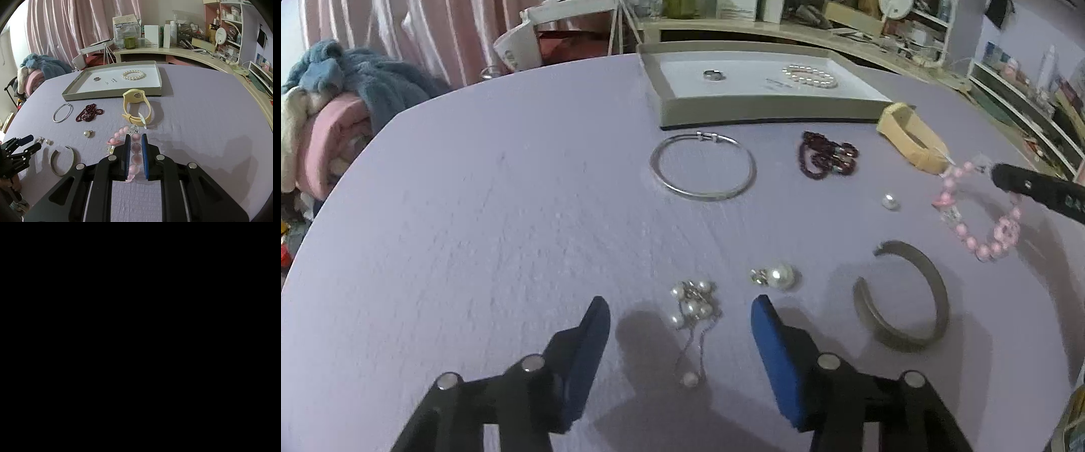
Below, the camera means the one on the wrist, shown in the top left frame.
**Question:** ok so the grey tray at (73, 89) and the yellow watch at (137, 109), which one is further away from the camera in this shot
A: the yellow watch
B: the grey tray
**Answer:** B: the grey tray

**Question:** What's the camera's distance to point (187, 110)?
A: 0.354 m
B: 0.076 m
C: 0.212 m
D: 0.127 m
**Answer:** C: 0.212 m

**Question:** Which is closer to where the photo was taken from, point (105, 94) or point (163, 35)?
A: point (163, 35)
B: point (105, 94)
**Answer:** B: point (105, 94)

**Question:** Please determine how far apart point (156, 115) and the yellow watch at (137, 109) are.
A: 0.023 m
B: 0.044 m
**Answer:** B: 0.044 m

**Question:** Report the depth value at point (177, 141).
A: 0.165 m
B: 0.089 m
C: 0.048 m
D: 0.026 m
**Answer:** A: 0.165 m

**Question:** Estimate depth: point (156, 115).
A: 0.148 m
B: 0.301 m
C: 0.211 m
**Answer:** C: 0.211 m

**Question:** Say which is more distant from the camera: point (151, 138) or point (215, 48).
A: point (215, 48)
B: point (151, 138)
**Answer:** A: point (215, 48)

**Question:** How far apart, point to point, are point (163, 35) and the grey tray at (73, 89)?
A: 1.460 m
B: 0.732 m
**Answer:** B: 0.732 m

